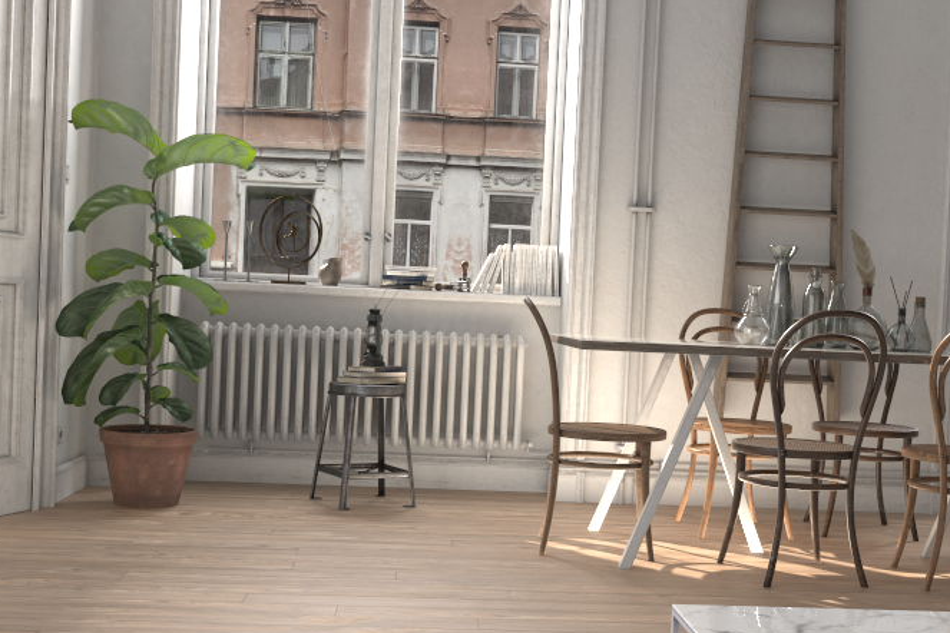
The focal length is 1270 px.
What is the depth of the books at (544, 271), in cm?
619.5
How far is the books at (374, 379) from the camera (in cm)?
556.3
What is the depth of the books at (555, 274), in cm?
617.7
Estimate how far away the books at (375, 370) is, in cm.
556.6
